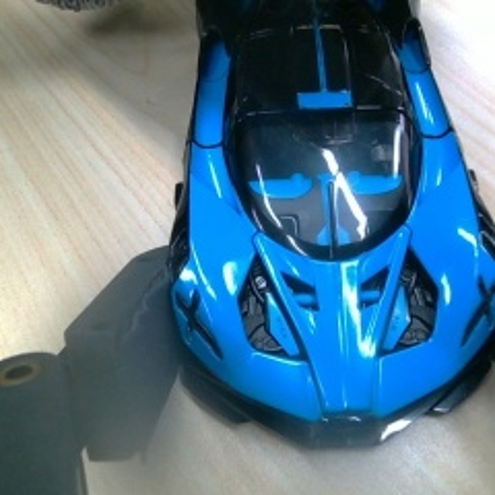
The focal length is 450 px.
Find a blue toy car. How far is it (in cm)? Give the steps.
Position in the image: (339, 289)
Endpoints: (176, 222), (491, 222)
Size in pixels = 491 - 176 = 315 px
Actual size ≈ 5.8 cm
Distance from the camera = focal length · actual size / size in pixels = 450 · 5.8 / 315 = 8.3 cm
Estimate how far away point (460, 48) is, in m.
0.158
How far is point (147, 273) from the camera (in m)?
0.079
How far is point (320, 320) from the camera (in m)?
0.081
